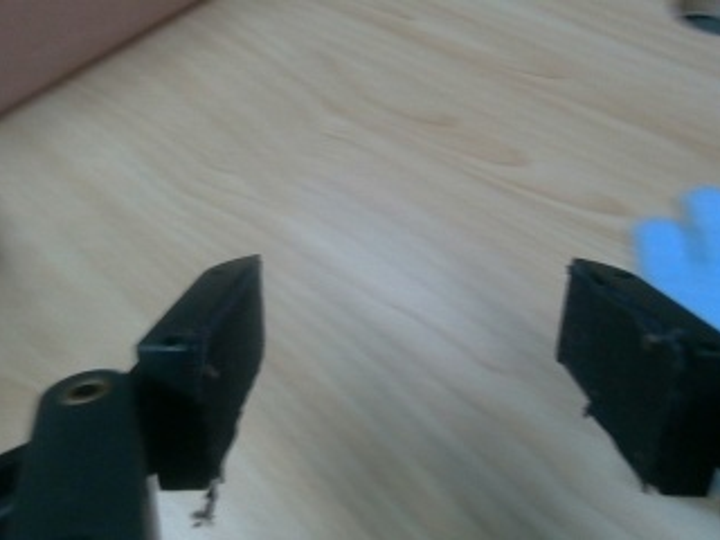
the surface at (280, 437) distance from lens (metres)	0.171
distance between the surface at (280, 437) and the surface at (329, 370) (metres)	0.029
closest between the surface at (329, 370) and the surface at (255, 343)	surface at (255, 343)
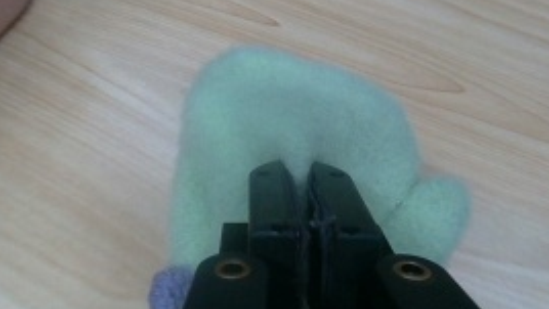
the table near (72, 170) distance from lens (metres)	0.196
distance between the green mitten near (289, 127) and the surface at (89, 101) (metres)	0.098
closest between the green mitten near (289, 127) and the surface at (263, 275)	surface at (263, 275)
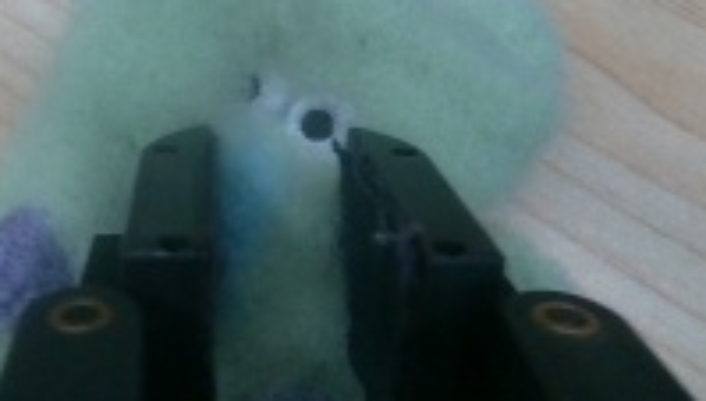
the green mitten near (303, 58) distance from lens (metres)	0.092
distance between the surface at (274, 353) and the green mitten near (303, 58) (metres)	0.034
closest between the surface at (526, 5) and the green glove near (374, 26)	green glove near (374, 26)
